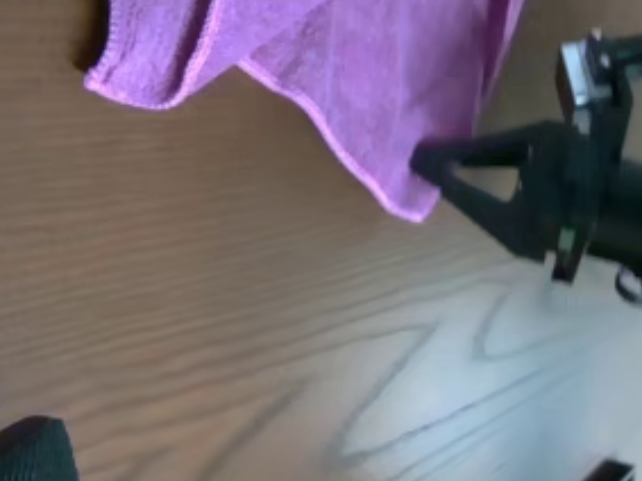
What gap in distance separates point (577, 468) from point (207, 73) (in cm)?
48.6

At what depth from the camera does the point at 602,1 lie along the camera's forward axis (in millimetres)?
584

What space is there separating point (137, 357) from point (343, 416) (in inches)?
5.24

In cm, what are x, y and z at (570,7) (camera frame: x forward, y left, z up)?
(54.4, -19.3, 18.0)

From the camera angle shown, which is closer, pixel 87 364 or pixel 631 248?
pixel 87 364

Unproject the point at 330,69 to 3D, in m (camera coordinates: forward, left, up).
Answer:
(0.362, -0.005, 0.085)

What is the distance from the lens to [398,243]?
0.416 metres

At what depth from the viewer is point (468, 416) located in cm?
48.6

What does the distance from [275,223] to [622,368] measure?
1.545 feet

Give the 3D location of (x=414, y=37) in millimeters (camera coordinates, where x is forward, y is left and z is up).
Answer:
(408, -53, 115)

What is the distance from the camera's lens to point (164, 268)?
0.307 m

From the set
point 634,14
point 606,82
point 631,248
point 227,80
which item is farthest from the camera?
point 634,14

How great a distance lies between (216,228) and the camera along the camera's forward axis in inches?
12.75

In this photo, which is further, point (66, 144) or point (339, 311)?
point (339, 311)

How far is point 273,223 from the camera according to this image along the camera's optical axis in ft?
1.140

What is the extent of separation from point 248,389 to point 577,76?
0.773 ft

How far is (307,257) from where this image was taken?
14.40 inches

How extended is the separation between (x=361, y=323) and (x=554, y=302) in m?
0.231

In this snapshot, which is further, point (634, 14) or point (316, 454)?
point (634, 14)

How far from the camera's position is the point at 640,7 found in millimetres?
646

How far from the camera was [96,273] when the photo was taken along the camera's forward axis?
28.6cm

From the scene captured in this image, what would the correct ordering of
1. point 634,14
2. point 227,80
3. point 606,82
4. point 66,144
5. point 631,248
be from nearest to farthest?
point 66,144, point 227,80, point 631,248, point 606,82, point 634,14

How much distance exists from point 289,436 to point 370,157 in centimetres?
14.7
